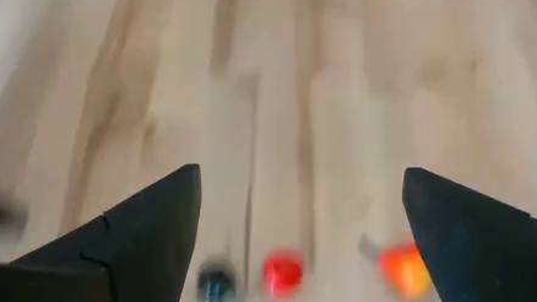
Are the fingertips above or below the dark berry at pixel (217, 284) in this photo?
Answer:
above
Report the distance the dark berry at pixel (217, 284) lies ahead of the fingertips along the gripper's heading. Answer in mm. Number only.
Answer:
89
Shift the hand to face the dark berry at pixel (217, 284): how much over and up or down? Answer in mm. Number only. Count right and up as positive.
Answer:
-40, -120
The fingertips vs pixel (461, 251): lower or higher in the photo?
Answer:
higher
